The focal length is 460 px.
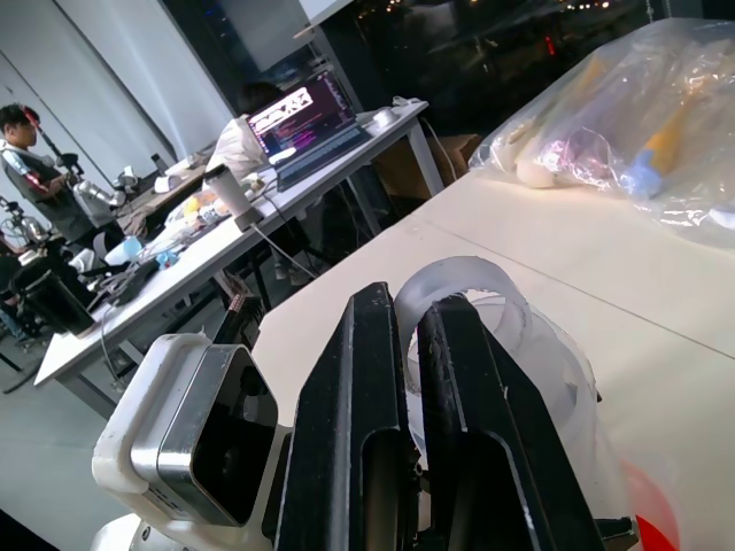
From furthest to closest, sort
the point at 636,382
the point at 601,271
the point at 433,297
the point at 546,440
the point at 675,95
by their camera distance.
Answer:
the point at 675,95 > the point at 601,271 > the point at 636,382 > the point at 433,297 > the point at 546,440

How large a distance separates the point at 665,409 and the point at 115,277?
1715 mm

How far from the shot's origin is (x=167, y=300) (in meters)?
1.303

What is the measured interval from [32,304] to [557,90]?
1.435 m

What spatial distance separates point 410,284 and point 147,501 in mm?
88

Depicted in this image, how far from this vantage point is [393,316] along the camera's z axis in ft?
0.257

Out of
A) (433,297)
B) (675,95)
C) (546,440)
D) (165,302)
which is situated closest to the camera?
(546,440)

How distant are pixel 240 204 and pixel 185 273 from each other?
283mm

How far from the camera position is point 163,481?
0.107 m

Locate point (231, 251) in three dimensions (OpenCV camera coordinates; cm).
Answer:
(-38.4, -6.4, 134.7)

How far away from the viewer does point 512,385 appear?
0.068m

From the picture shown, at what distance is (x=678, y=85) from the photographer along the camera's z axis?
0.506 metres

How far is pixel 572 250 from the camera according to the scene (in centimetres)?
45.1

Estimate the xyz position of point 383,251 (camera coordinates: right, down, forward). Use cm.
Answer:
(3.2, -3.1, 66.2)

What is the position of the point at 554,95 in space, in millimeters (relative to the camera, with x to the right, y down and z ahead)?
(264, -242, 614)

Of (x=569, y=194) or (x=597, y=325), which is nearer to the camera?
(x=597, y=325)

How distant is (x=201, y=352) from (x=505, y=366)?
0.092 metres

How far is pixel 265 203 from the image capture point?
1485mm

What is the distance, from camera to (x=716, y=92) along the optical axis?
47.3cm

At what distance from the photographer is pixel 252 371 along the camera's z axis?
14.2 cm

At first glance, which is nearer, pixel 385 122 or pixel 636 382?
pixel 636 382

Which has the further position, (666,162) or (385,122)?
(385,122)
